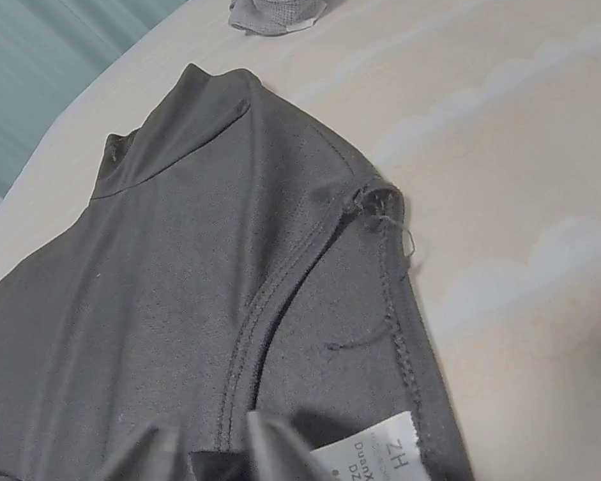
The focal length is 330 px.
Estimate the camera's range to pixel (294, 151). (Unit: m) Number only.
0.16
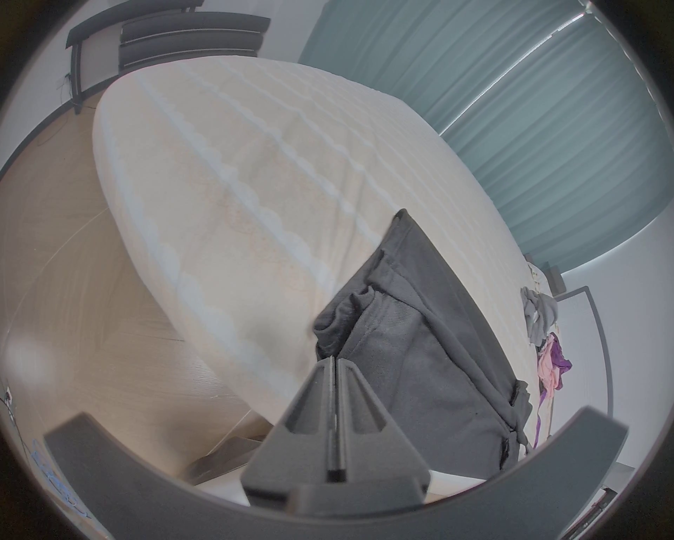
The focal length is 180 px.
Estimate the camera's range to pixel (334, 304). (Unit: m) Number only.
0.13
